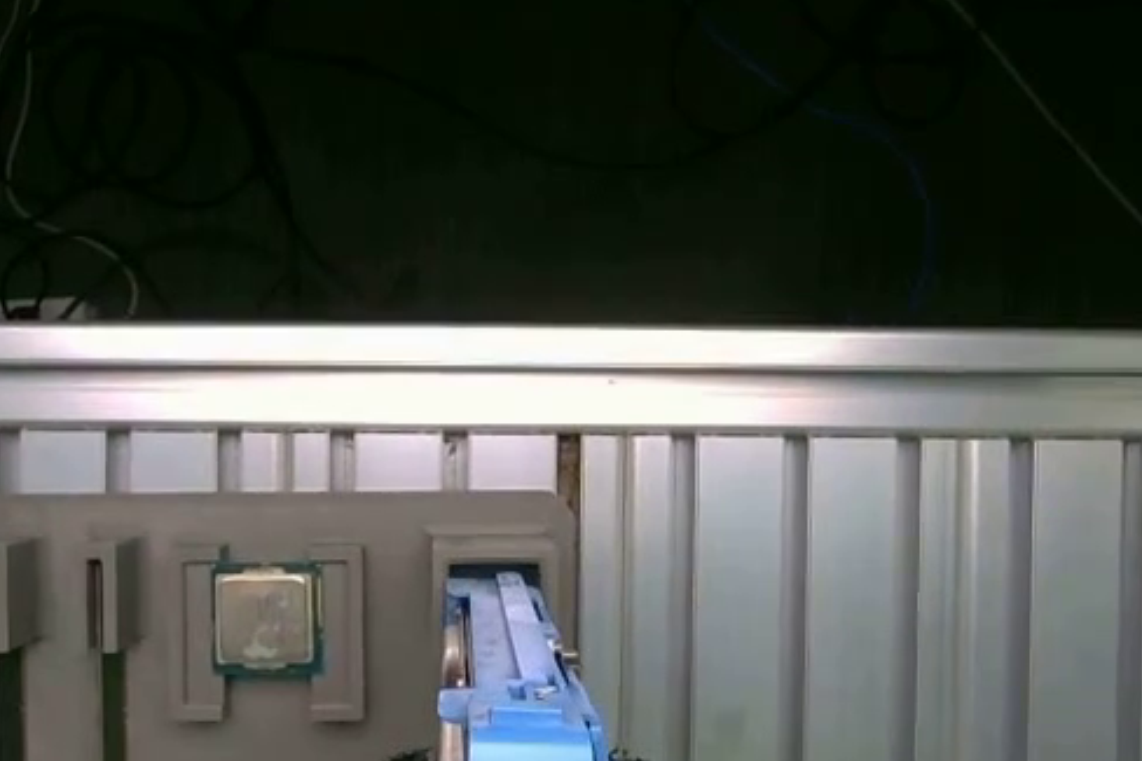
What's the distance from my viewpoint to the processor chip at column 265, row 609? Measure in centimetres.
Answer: The depth is 30.6 centimetres.
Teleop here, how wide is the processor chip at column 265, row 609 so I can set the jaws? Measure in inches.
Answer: Roughly 1.4 inches.
